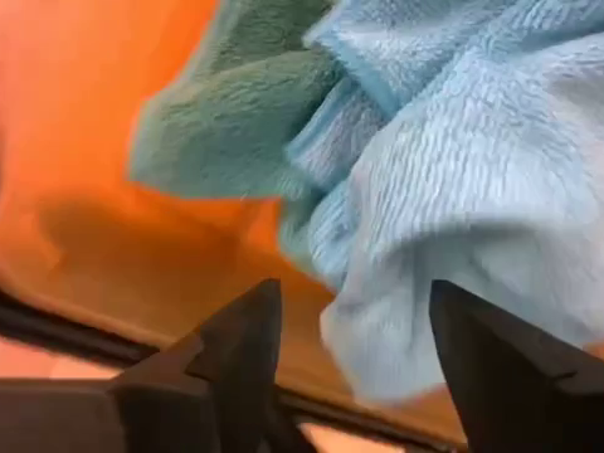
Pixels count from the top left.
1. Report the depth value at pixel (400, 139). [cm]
10.3 cm
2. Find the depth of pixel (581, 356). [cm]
6.3 cm
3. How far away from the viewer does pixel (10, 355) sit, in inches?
9.5 in
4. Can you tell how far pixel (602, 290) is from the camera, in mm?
119 mm
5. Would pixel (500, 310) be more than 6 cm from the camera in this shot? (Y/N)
Y
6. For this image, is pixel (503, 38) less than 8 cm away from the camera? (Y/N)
N
